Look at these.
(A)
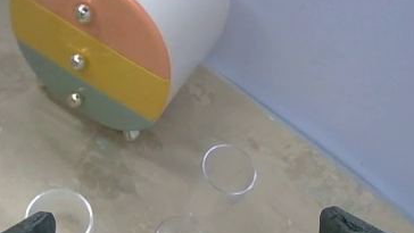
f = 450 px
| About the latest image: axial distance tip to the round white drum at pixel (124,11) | 0.329 m |
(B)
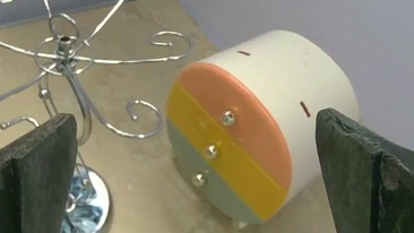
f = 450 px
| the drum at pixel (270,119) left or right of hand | right |
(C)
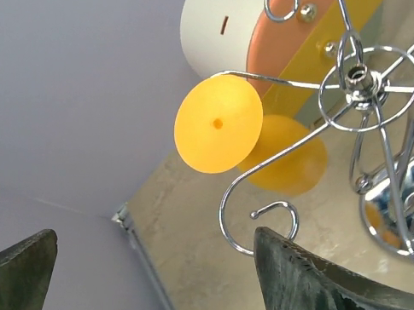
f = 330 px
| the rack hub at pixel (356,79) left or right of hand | right |
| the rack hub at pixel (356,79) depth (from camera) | 0.192 m |
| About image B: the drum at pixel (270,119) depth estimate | 0.534 m |
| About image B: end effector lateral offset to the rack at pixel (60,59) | left by 0.129 m |
